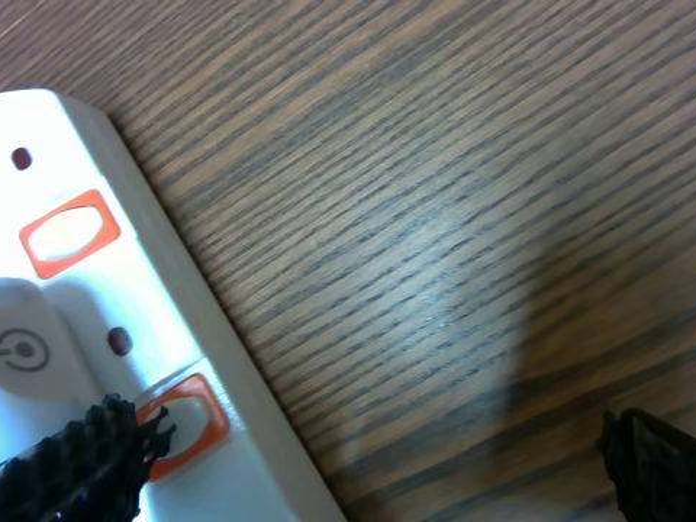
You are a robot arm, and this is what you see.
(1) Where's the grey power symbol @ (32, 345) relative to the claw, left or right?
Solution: left
